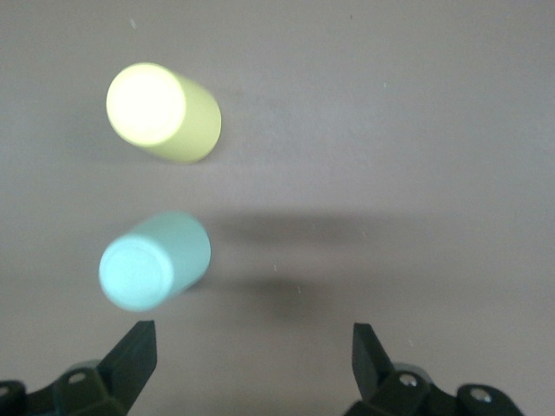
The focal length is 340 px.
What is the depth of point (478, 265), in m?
0.32
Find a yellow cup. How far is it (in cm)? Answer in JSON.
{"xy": [160, 112], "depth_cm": 23.1}
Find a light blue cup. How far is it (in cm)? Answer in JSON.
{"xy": [160, 257], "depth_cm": 24.0}
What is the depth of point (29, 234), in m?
0.33
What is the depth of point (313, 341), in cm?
33.2
